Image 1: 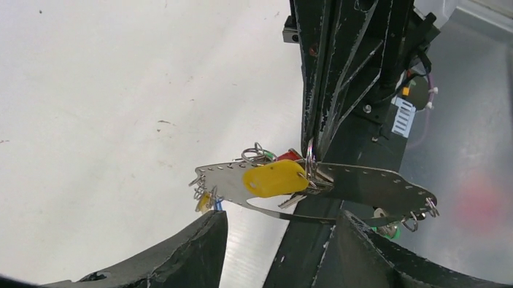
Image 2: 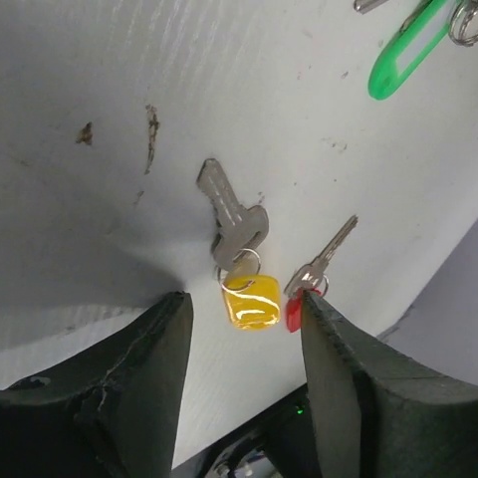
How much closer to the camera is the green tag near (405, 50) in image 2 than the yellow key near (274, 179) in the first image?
3.7 cm

